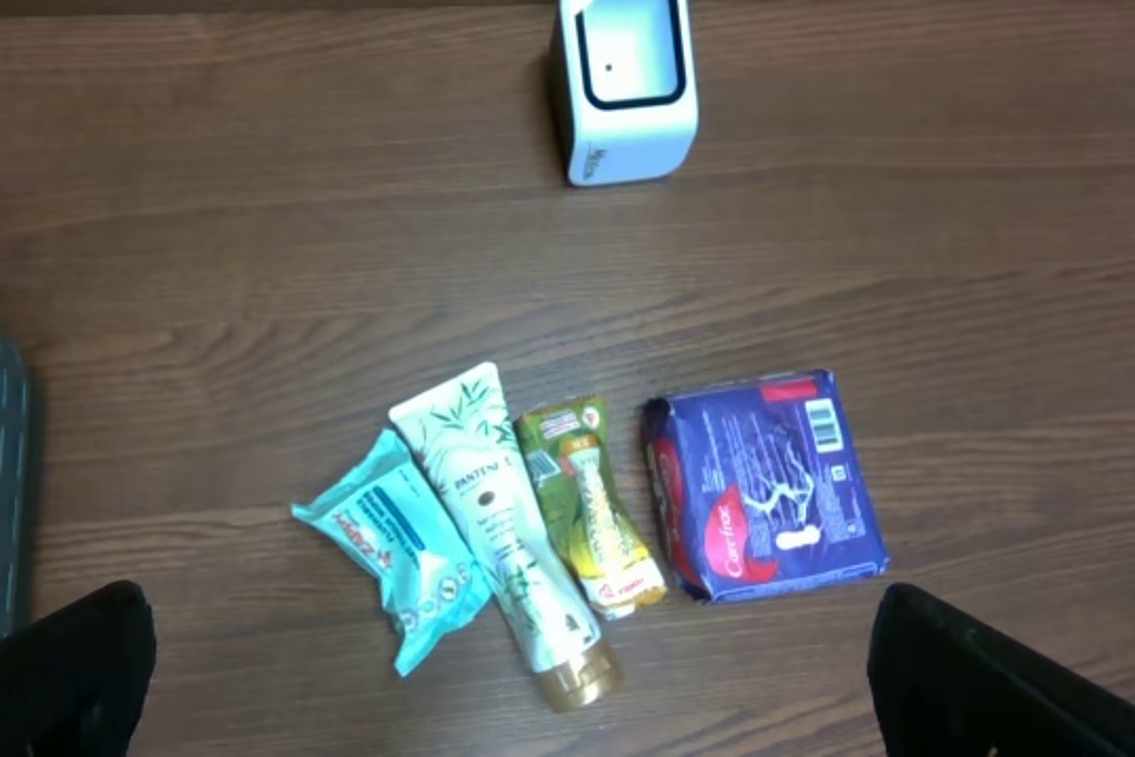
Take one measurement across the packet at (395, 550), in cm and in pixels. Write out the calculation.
Physical size ≈ 11.3 cm
Edge pixels: (347, 476), (449, 631)
Apparent size = √((449 - 347)² + (631 - 476)²) = 186 px
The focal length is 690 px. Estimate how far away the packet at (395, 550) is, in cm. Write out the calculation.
Depth = focal length × physical size / apparent size = 690 × 11.3 / 186 = 41.9 cm
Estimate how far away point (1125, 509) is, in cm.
49.5
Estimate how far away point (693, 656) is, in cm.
44.3
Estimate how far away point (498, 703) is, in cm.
42.6
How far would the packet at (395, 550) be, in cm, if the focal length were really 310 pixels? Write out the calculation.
Depth = focal length × physical size / apparent size = 310 × 11.3 / 186 = 18.8 cm
